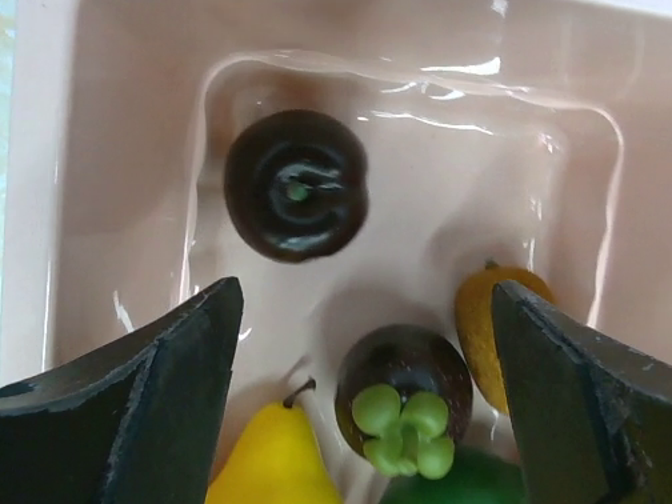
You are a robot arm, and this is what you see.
Check whether pixel x=132, y=354 lies at a greater depth than the orange fruit at x=475, y=310.
No
Where in the image do you see a dark purple mangosteen, and how far from the camera (in centimeters)?
x=404, y=380, 21.9 cm
If you measured straight from pixel x=272, y=298 to pixel x=219, y=259 with a ruler, what would you get? Reply in plain English.
Around 3.2 cm.
Where in the image can you see a yellow pear?
x=275, y=474
